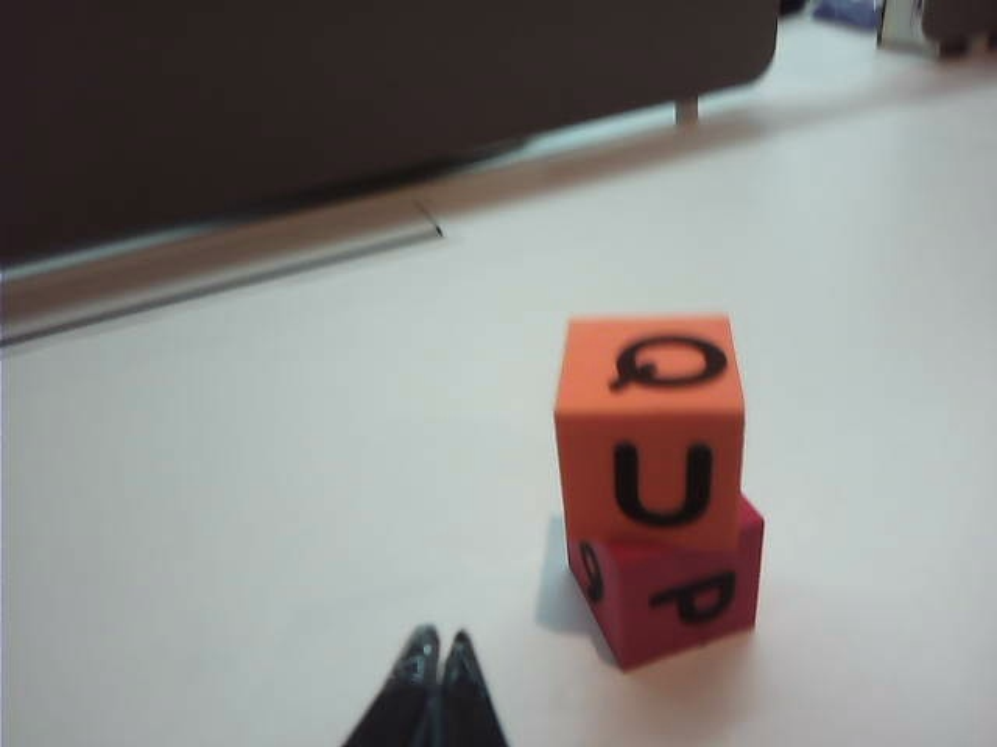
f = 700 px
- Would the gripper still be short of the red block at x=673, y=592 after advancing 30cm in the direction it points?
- No
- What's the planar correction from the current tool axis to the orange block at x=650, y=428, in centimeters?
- 4.7cm right / 3.0cm down
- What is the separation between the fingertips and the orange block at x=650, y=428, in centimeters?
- 11.6cm
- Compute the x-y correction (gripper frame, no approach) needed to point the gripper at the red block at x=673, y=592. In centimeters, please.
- 6.1cm right / 9.3cm down
